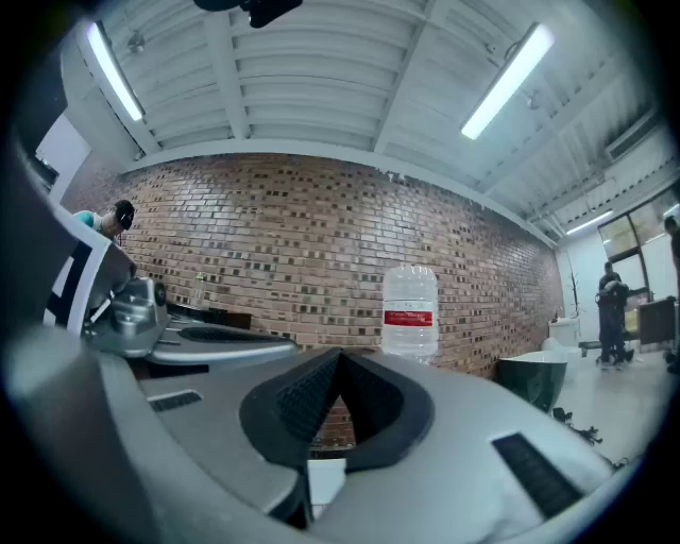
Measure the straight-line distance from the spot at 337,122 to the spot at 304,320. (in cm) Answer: 190.8 centimeters
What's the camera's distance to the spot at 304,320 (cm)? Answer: 95.4 centimeters
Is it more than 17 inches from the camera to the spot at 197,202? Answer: yes
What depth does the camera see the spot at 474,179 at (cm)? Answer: 171.4 centimeters
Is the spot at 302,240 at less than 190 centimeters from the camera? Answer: yes
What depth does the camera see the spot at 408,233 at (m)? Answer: 1.251 meters
